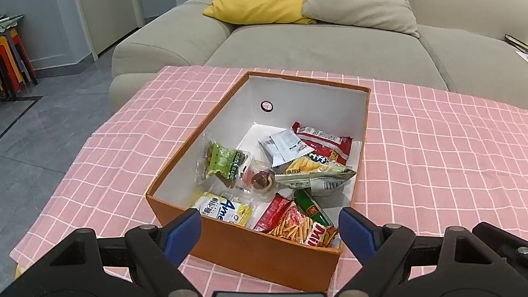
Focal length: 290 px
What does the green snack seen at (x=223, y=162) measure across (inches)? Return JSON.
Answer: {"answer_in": 2.0}
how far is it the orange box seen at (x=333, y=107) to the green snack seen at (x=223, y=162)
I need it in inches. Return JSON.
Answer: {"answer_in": 8.4}
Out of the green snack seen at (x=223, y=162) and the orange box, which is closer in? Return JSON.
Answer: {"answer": "green snack"}
